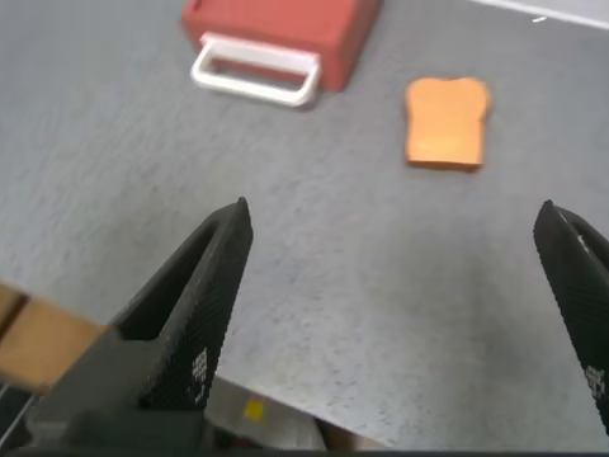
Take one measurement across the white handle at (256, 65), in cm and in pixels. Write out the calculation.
True size ≈ 6.3 cm
Edge pixels: (250, 96), (261, 43)
Apparent size = √((261 - 250)² + (96 - 43)²) = 54 px
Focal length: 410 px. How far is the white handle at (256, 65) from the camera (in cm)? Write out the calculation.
Distance = focal length × true size / apparent size = 410 × 6.3 / 54 = 47.8 cm
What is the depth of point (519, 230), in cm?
43.2
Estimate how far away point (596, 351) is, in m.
0.09
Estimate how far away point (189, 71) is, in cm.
54.5
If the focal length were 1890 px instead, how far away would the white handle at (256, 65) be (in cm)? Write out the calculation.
Distance = focal length × true size / apparent size = 1890 × 6.3 / 54 = 220.5 cm
